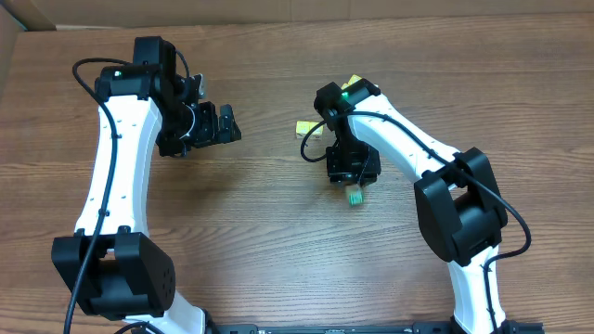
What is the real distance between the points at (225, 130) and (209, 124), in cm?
2.9
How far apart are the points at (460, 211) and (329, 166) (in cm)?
31.5
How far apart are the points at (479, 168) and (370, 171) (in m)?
0.301
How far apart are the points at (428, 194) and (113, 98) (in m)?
0.393
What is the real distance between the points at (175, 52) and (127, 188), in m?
0.277
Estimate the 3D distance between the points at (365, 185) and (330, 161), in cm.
8.7
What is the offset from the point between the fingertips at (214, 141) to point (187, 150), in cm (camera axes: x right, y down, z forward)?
-5.0, 1.8, -1.0
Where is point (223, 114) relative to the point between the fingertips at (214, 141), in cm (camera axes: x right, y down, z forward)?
3.0, -4.0, -8.4
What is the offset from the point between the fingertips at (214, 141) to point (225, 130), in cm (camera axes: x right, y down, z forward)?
3.6, -1.3, -9.3
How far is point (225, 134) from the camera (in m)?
0.701
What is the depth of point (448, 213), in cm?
50.5
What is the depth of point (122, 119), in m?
0.500
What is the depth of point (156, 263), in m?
0.463
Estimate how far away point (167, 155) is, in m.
0.736
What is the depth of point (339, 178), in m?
0.821
